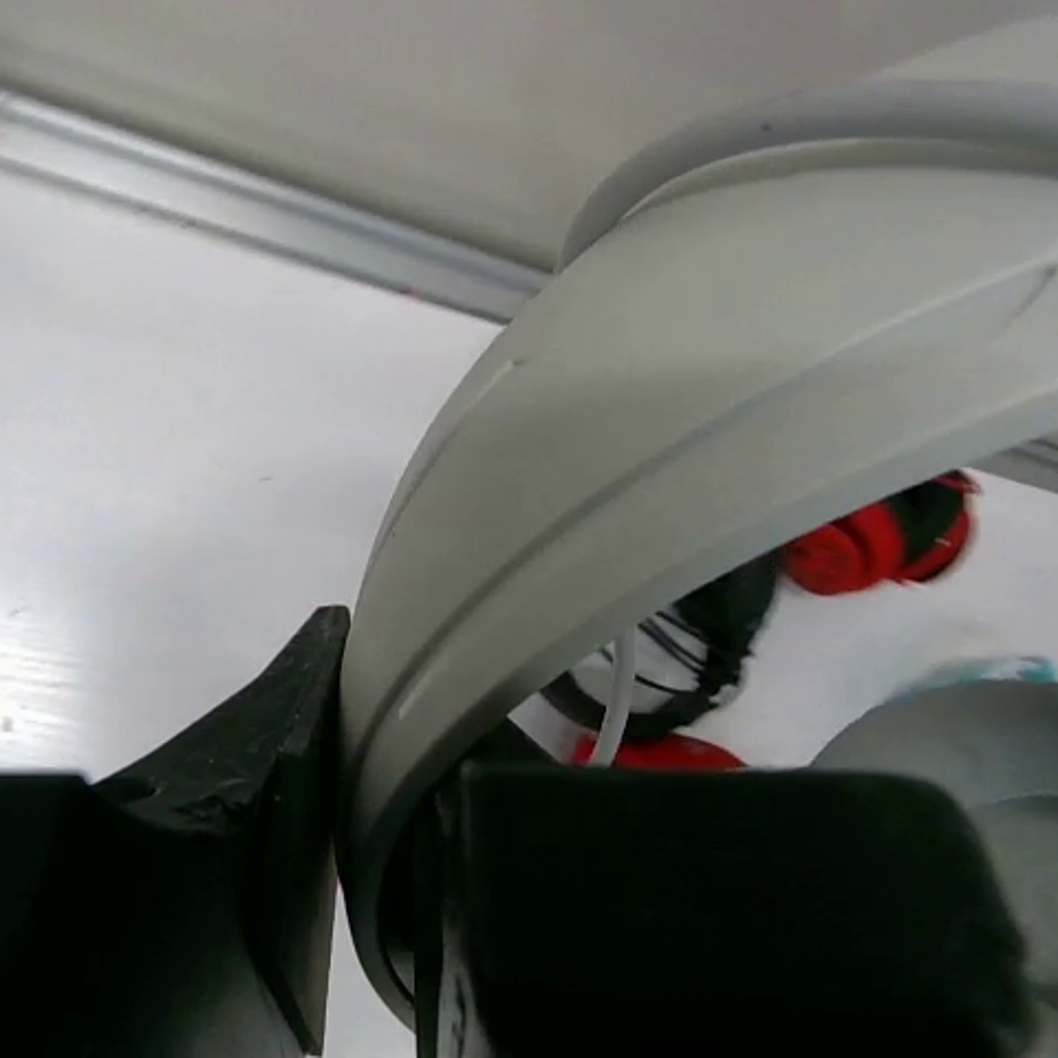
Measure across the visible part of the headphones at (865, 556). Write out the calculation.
True size ~ 11.3 cm
Opposite edges: (798, 584), (969, 514)
Apparent size = sqrt((969 - 798)**2 + (584 - 514)**2) = 185 px
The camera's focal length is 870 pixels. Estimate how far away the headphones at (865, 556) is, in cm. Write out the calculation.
Depth = focal length * true size / apparent size = 870 * 11.3 / 185 = 53.1 cm
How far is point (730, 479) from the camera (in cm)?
6.7
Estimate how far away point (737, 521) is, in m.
0.066
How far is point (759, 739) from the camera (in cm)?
58.7
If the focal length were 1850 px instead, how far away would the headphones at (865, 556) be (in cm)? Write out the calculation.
Depth = focal length * true size / apparent size = 1850 * 11.3 / 185 = 113.0 cm
